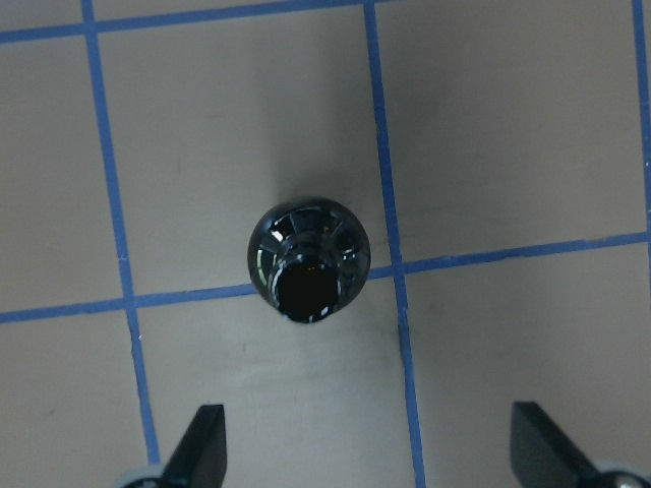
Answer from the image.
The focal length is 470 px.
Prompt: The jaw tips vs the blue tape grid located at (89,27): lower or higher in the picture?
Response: Lower

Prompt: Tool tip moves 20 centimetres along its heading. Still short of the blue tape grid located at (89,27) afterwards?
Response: Yes

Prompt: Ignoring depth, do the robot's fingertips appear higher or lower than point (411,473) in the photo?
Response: Higher

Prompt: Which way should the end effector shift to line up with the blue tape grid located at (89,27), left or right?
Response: Left

